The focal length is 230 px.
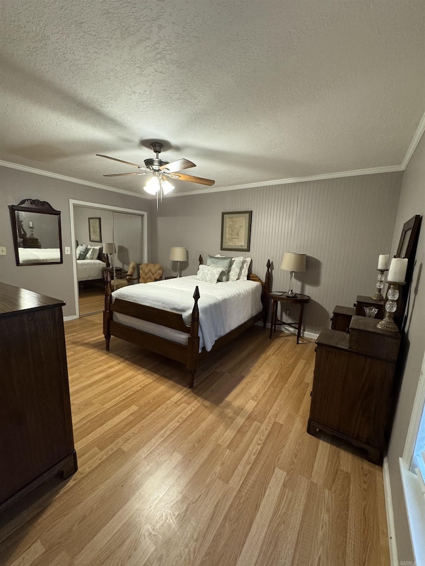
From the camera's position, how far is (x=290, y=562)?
104 centimetres

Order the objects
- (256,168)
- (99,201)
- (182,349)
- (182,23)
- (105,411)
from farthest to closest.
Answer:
1. (99,201)
2. (256,168)
3. (182,349)
4. (105,411)
5. (182,23)

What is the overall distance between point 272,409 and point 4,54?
3070 millimetres

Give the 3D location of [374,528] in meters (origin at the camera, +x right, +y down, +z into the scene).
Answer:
(0.84, 1.27, 1.17)

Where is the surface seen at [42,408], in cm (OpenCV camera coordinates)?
(-93, 69, 124)

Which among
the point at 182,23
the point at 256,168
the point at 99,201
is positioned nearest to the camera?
the point at 182,23

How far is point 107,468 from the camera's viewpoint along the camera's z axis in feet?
4.73

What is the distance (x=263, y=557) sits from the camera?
1051mm

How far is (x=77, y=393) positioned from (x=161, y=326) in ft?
3.19

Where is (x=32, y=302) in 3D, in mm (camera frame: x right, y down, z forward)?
(-985, 105, 1234)

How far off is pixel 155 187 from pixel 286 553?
2975 millimetres

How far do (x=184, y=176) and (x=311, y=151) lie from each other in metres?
1.44

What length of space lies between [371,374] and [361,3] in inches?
75.8

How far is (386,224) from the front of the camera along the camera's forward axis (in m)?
2.92

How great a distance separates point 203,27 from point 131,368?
9.19 feet

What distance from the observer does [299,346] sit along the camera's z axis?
3.26m

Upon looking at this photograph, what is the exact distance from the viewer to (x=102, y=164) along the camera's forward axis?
309 centimetres

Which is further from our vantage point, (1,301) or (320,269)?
(320,269)

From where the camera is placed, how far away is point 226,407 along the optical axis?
79.8 inches

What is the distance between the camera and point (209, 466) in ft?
4.85

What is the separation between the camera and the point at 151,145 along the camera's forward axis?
7.94 feet

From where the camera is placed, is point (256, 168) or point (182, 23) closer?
point (182, 23)

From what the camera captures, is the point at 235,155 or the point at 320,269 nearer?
the point at 235,155
